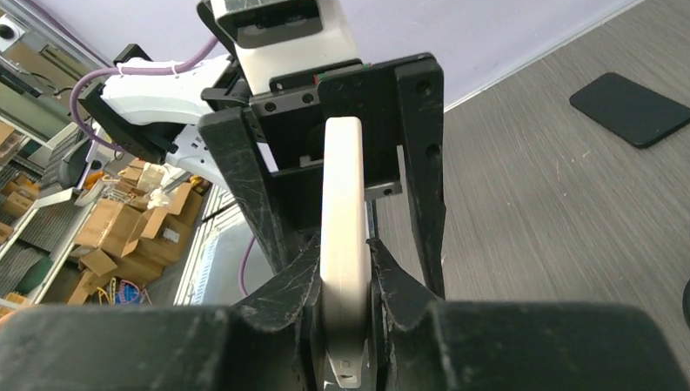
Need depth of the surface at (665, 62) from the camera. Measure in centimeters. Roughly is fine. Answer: 50 cm
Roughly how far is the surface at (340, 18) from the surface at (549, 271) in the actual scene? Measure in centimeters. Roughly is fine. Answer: 40 cm
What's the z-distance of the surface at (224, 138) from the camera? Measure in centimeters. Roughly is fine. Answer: 18 cm
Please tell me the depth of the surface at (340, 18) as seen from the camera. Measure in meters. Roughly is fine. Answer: 0.18 m
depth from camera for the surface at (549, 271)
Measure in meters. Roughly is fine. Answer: 0.44 m
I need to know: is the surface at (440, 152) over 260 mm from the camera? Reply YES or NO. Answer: NO
